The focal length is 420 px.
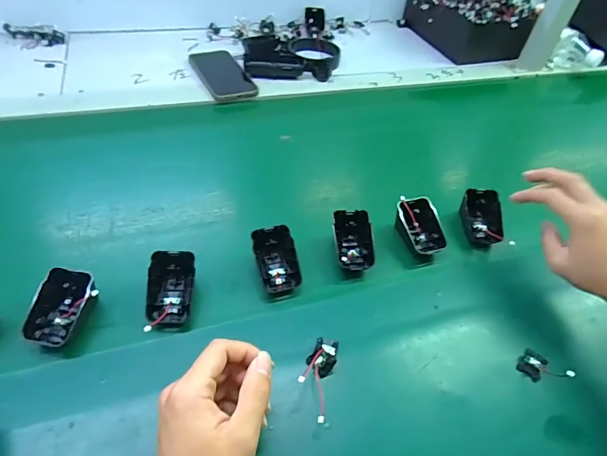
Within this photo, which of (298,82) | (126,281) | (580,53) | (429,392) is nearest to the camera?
(429,392)

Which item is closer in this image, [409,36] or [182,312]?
[182,312]

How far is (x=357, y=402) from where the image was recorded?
0.372 meters

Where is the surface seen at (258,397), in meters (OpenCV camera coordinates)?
(-0.031, 0.116, 0.285)

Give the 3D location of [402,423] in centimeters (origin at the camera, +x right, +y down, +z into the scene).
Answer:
(8.7, 17.0, 36.3)

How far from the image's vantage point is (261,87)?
71.3 centimetres

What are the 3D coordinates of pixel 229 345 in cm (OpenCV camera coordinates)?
(-5.5, 8.6, 30.5)

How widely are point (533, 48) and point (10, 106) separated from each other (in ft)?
3.160

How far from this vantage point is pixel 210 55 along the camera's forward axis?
77.7cm

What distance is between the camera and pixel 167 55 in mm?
777

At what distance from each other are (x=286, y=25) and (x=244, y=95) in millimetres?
300

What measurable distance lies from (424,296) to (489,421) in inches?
5.22

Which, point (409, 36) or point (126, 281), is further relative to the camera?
point (409, 36)

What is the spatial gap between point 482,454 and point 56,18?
37.30 inches

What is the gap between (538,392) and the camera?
394 millimetres

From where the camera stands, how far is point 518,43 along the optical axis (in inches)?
33.86

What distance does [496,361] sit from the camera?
1.347ft

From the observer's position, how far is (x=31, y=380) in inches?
14.36

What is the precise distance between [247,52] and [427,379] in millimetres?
646

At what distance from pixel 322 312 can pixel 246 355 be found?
137 mm

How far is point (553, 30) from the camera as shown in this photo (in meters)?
0.827

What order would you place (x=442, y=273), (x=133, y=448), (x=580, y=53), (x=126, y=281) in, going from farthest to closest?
(x=580, y=53) → (x=442, y=273) → (x=126, y=281) → (x=133, y=448)

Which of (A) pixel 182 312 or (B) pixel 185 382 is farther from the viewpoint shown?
(A) pixel 182 312
